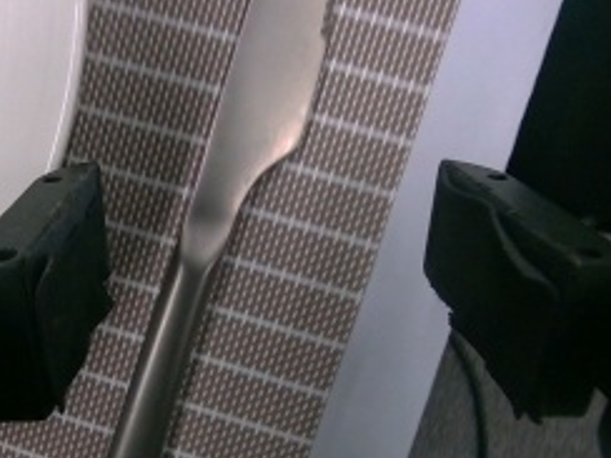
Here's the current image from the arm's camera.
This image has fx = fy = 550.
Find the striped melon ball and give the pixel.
I don't see a striped melon ball.
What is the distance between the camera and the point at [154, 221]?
5.3 inches
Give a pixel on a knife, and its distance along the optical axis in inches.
[251, 156], 5.2 inches
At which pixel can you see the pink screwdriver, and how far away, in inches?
I can't find the pink screwdriver in this picture.
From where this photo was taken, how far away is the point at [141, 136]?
5.2 inches
